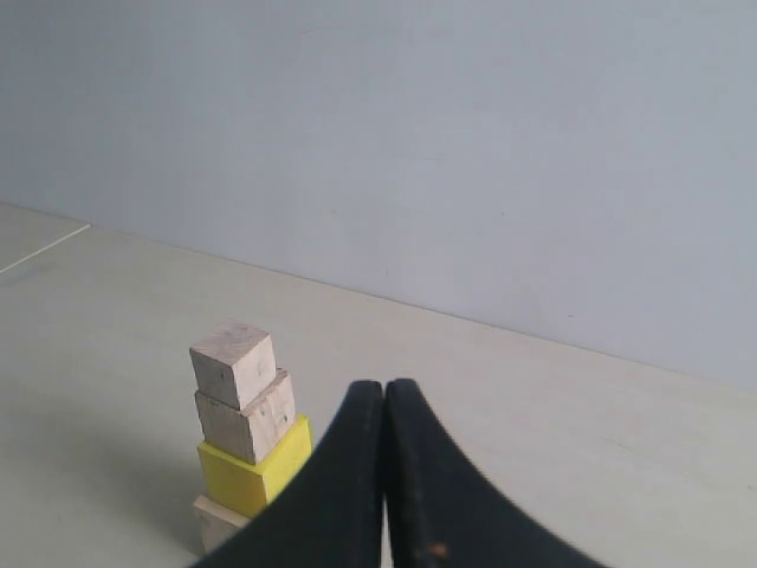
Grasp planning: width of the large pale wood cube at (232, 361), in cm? 5.9 cm.
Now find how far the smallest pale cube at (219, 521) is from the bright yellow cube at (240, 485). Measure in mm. 49 mm.
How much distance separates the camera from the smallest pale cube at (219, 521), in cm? 45.4 cm.
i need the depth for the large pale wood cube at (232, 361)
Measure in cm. 37.8 cm.
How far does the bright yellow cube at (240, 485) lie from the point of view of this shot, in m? 0.430 m.
